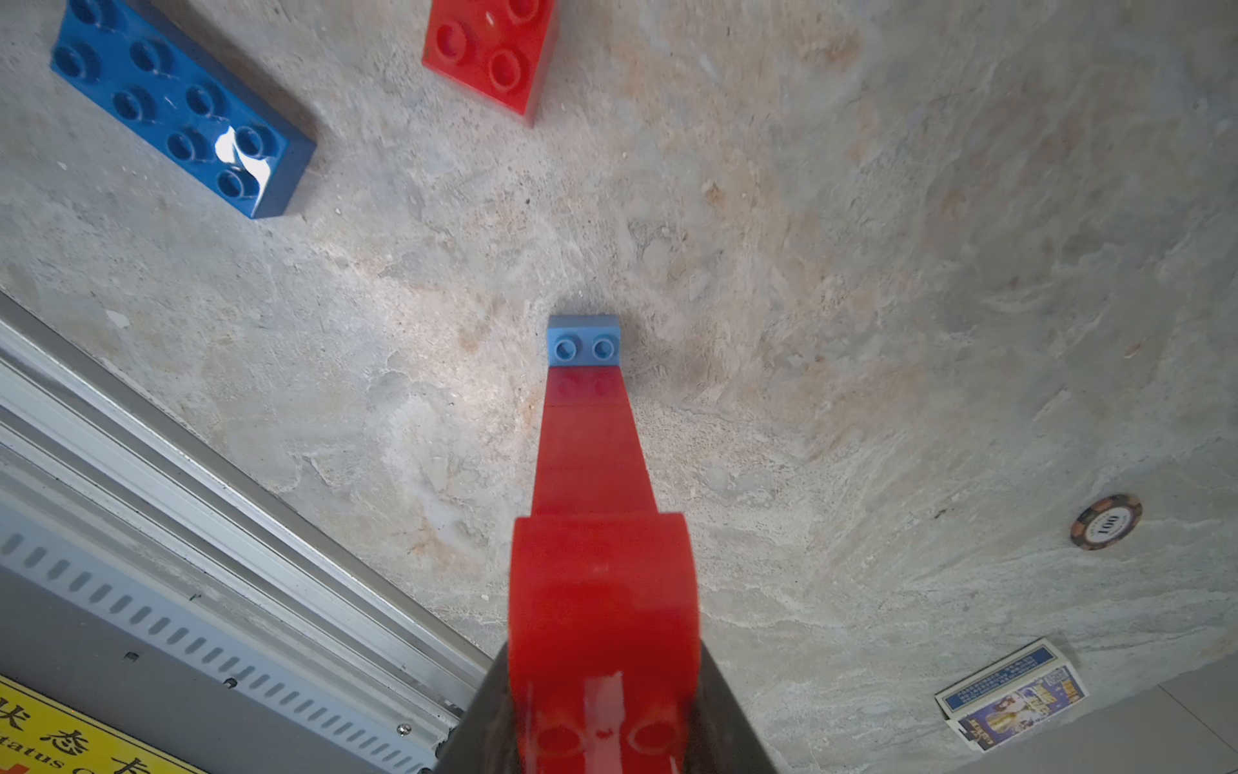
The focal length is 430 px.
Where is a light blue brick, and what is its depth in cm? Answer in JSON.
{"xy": [583, 342], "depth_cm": 18.2}
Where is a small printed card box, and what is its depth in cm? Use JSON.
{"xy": [1012, 696], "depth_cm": 32.6}
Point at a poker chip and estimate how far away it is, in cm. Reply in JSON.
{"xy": [1106, 521], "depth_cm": 27.4}
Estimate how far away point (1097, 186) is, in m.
0.18
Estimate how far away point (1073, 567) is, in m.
0.29
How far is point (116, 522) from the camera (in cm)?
22.3
